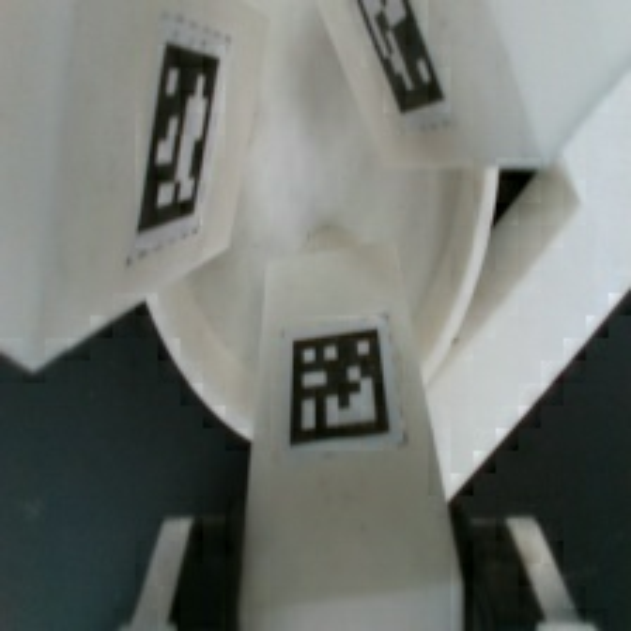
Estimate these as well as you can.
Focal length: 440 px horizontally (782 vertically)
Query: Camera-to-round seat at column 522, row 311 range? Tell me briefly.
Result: 12.2 centimeters from the camera.
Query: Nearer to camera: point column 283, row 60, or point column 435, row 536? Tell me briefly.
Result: It's point column 435, row 536.
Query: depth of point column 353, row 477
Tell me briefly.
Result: Close to 7.4 centimeters.
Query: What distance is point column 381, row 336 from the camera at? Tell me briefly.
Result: 10.2 centimeters.
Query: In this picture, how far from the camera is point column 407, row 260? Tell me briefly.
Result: Roughly 14.0 centimeters.
